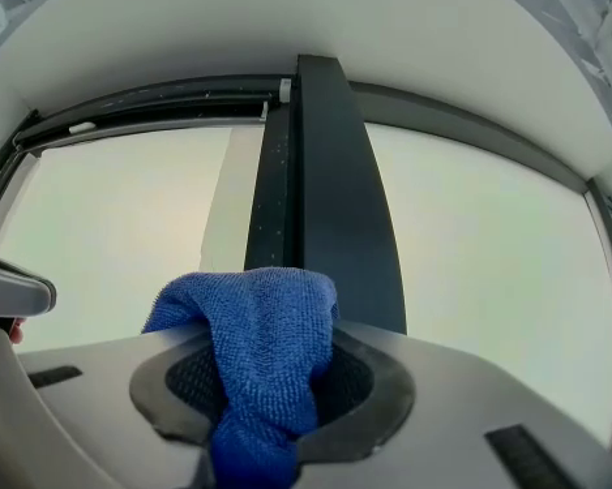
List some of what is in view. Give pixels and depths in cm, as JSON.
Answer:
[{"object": "blue cloth", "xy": [252, 357], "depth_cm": 6.9}]

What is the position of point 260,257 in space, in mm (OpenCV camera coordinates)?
(-41, 12, 177)

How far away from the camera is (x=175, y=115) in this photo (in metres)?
0.235

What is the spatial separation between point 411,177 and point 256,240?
0.322 m

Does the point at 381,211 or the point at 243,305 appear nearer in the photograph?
the point at 243,305

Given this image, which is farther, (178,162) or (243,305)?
(178,162)

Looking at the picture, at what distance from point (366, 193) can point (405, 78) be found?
15.10 inches

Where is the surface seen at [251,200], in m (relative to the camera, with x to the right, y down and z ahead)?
(-0.083, -0.067, 0.285)

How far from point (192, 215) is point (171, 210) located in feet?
0.133

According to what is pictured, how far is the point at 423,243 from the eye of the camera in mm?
302

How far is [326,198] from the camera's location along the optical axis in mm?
170

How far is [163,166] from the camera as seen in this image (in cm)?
28.8

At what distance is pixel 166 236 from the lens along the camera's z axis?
0.248 meters

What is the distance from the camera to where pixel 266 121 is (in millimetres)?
249

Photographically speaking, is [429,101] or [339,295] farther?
[429,101]

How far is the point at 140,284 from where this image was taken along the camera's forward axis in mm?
218

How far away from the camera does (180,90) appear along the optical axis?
0.220 metres

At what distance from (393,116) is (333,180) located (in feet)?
1.107
